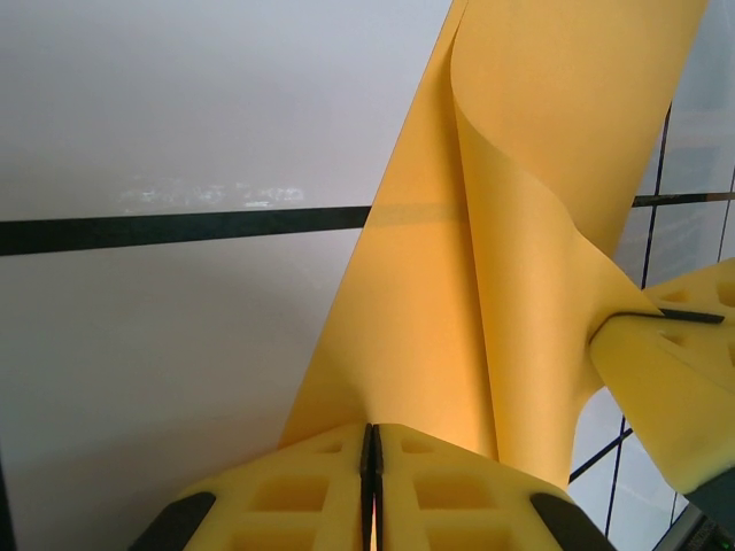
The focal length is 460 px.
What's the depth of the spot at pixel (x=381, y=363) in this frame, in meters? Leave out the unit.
0.094
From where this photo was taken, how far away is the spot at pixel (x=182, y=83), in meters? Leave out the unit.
0.061
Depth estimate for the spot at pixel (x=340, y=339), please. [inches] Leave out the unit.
3.4
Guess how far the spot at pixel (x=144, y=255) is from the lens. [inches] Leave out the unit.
2.4
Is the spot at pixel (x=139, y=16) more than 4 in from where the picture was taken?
Nope
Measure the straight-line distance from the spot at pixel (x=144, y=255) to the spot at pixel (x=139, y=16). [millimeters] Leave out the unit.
30
